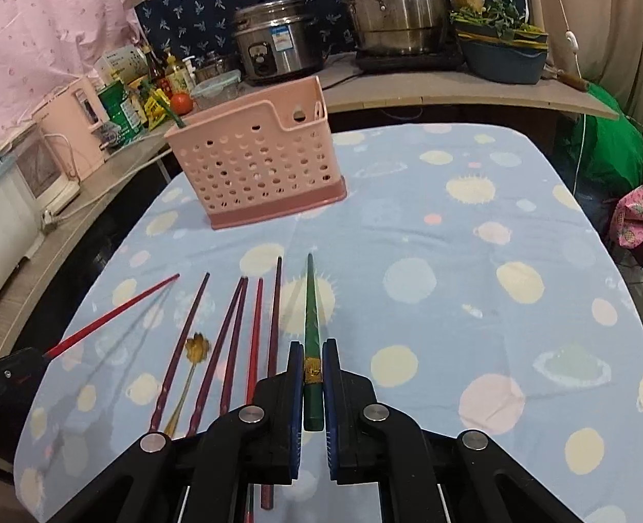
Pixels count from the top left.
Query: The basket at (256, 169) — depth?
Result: ~35.2 cm.
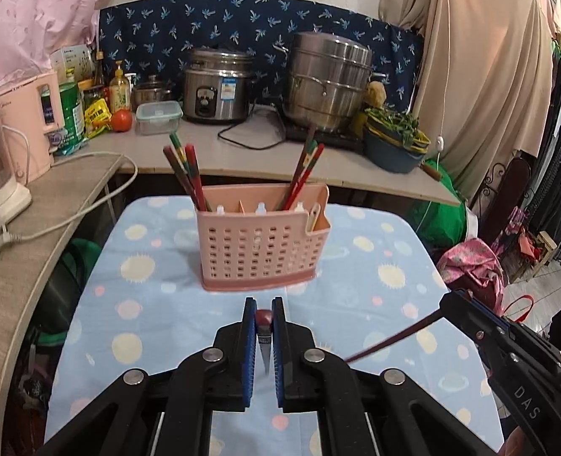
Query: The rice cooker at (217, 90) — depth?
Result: ~72.4 cm.
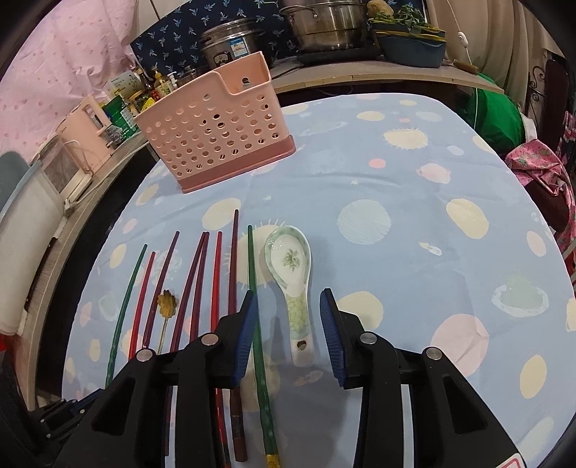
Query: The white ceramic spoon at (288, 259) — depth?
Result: ~17.3 cm.
